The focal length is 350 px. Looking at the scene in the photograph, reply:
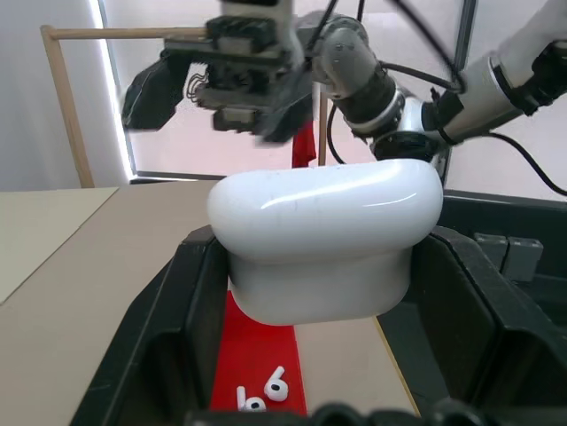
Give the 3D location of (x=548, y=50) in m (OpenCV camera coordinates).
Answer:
(0.211, -0.131, 0.275)

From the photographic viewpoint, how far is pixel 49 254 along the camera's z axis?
460 millimetres

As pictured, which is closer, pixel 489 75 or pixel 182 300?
pixel 182 300

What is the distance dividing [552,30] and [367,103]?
0.15 metres

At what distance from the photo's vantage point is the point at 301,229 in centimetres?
7.6

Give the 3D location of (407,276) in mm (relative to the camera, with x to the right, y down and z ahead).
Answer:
(33, 16, 92)

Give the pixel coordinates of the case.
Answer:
(328,235)

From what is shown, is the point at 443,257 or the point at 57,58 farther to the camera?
the point at 57,58

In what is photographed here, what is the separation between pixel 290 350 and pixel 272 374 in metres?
0.03

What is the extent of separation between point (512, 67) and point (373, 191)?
1.025 feet

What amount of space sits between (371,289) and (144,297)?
5.5cm

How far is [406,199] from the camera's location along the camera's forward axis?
76mm

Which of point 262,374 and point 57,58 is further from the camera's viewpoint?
point 57,58

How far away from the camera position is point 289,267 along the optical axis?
87mm

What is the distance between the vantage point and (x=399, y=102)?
1.197 feet

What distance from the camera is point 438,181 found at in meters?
0.08

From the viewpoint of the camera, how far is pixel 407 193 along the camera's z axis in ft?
0.25

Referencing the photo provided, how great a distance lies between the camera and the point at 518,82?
299 millimetres
